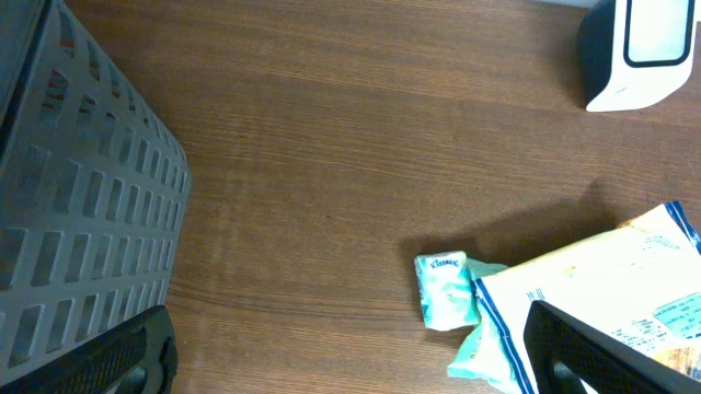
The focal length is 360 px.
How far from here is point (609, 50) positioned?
380mm

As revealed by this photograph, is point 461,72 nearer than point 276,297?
No

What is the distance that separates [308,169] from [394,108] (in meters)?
0.126

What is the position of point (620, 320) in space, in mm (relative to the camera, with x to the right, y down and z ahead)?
(254, 116, 333)

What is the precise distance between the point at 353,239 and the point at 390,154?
0.107 metres

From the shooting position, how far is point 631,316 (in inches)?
13.11

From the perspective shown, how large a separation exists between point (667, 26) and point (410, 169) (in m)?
0.304

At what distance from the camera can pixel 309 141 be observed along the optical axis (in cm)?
41.4

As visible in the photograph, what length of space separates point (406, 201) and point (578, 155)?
0.719 feet

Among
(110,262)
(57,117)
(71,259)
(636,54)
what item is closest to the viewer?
(57,117)

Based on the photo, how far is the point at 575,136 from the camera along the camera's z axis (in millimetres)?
430

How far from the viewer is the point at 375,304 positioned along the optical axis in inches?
15.16

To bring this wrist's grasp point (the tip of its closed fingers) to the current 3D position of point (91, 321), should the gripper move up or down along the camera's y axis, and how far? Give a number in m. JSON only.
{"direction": "down", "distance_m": 0.045}

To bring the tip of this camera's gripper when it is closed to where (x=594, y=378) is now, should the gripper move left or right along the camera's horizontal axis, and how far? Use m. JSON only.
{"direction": "right", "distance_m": 0.047}

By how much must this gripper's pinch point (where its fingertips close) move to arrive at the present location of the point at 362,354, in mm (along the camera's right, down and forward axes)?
(11, 132, 281)

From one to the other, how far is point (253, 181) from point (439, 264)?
223 mm

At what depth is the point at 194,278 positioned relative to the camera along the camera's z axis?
1.252ft

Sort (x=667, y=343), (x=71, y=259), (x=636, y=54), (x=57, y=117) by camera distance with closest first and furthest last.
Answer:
(x=57, y=117) → (x=71, y=259) → (x=667, y=343) → (x=636, y=54)

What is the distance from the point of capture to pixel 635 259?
13.67 inches

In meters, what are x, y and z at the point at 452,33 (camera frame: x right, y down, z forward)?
(0.127, -0.208, 0.446)

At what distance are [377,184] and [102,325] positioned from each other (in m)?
0.280

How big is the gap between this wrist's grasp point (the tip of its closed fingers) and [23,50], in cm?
17.0

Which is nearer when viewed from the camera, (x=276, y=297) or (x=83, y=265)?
(x=83, y=265)

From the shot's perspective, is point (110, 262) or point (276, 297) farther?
point (276, 297)

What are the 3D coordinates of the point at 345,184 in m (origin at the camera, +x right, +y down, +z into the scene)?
(-0.007, -0.016, 0.407)

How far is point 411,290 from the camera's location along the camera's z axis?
0.390 m

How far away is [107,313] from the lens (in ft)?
0.800
